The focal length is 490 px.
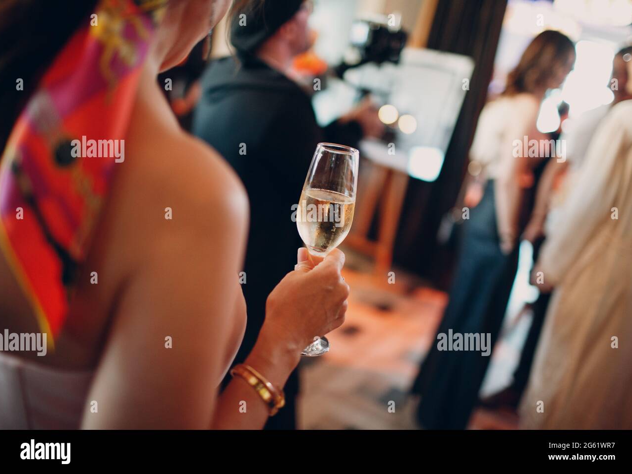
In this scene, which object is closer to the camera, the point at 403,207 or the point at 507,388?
the point at 507,388

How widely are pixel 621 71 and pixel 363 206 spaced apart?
2.66 m

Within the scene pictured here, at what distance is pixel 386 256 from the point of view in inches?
159

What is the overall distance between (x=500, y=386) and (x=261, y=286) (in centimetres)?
247

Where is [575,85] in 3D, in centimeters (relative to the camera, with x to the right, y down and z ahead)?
(106, -62, 198)

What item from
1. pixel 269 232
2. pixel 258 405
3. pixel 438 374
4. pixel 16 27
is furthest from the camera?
pixel 438 374

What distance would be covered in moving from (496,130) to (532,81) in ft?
0.78

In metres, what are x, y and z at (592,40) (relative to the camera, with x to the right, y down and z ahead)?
(1.80, -1.27, 3.16)

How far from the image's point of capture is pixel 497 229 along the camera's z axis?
85.3 inches

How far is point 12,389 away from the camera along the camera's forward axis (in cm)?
54

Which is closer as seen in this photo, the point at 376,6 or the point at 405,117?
the point at 405,117

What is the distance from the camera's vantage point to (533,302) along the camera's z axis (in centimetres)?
274

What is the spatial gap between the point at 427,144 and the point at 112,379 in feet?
9.89

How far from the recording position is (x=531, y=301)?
3028 mm

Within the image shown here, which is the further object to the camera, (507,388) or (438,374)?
(507,388)

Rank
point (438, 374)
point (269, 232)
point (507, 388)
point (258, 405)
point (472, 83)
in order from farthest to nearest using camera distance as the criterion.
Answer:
point (472, 83), point (507, 388), point (438, 374), point (269, 232), point (258, 405)

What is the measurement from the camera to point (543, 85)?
194 cm

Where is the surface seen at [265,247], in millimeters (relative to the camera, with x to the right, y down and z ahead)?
(-116, 24, 1130)

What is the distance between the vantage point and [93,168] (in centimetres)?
41

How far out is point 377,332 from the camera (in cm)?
318

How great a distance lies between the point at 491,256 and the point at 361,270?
1950 millimetres

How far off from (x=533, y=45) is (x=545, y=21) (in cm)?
209

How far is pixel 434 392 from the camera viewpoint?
2305 millimetres
